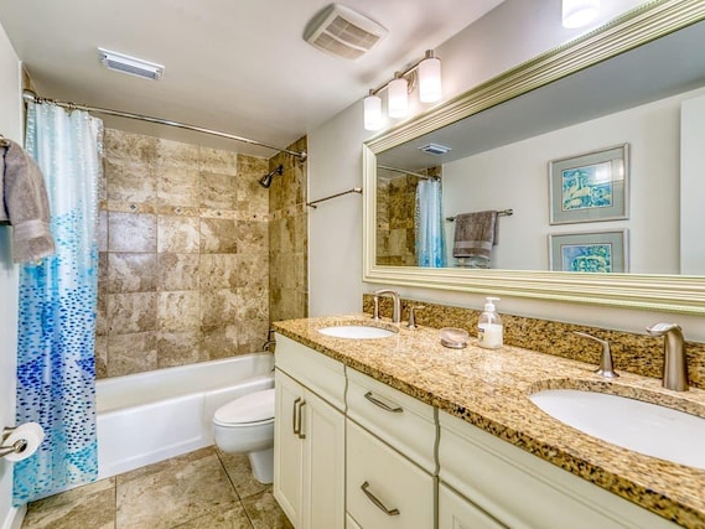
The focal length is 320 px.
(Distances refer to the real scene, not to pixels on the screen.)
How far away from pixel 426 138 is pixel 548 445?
1327mm

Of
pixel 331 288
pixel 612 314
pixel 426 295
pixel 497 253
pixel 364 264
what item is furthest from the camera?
pixel 331 288

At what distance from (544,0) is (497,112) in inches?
14.0

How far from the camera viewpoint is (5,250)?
1.45 meters

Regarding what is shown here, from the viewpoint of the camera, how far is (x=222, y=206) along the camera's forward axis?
292 centimetres

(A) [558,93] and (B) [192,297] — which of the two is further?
(B) [192,297]

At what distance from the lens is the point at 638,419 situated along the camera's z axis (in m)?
0.74

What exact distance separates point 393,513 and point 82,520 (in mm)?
1675

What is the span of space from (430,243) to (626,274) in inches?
30.1

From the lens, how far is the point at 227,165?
2.94 meters

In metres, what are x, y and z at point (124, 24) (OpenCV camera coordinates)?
(-0.94, -1.00, 1.37)

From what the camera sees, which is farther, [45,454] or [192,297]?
[192,297]

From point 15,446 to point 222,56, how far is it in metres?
1.89

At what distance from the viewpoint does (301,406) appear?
1328 millimetres

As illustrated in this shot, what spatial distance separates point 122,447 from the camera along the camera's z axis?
195 cm

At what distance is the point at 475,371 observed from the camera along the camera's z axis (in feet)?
2.95

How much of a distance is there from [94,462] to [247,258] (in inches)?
68.6

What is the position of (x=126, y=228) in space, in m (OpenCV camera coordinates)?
(-1.73, -0.28, 2.55)

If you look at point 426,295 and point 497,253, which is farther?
point 426,295

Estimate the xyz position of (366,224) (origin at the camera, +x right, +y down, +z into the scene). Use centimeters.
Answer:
(8, -23, 187)

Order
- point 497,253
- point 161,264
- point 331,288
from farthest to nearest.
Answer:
1. point 161,264
2. point 331,288
3. point 497,253

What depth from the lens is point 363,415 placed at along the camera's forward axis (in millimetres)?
1010

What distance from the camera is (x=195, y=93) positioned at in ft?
6.31
